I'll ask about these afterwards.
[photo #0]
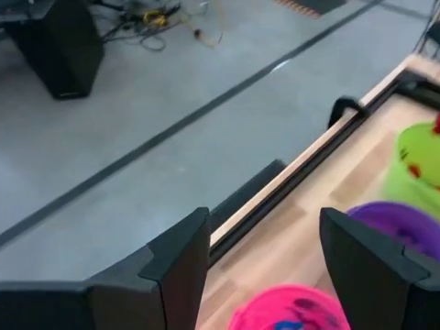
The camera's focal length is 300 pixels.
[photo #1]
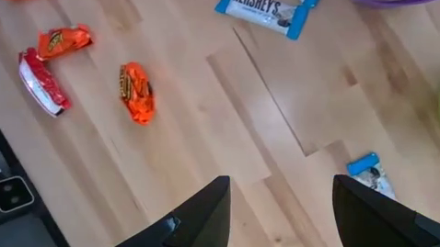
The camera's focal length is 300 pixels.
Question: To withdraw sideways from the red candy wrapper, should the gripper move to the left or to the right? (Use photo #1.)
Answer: right

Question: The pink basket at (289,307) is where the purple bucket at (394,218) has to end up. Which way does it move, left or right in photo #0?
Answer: left

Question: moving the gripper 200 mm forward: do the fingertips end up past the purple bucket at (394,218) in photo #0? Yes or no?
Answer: no

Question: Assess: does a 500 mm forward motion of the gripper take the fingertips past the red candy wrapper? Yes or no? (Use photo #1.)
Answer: yes

